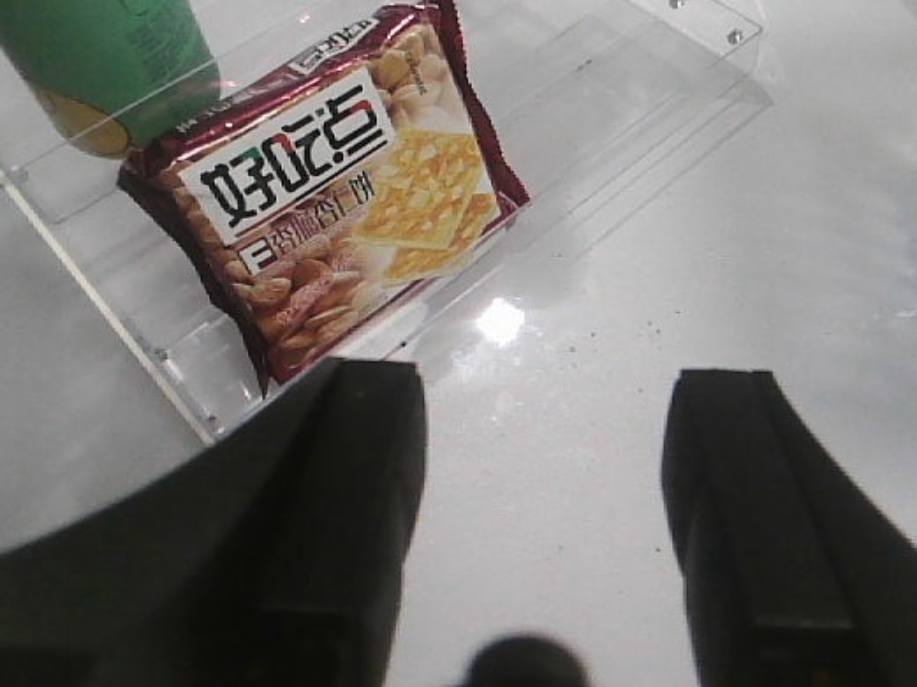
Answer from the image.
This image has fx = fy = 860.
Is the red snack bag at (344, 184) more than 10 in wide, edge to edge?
no
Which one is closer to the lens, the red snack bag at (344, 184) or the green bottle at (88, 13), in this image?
the green bottle
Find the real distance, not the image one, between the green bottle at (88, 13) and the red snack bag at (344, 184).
about 4.2 in
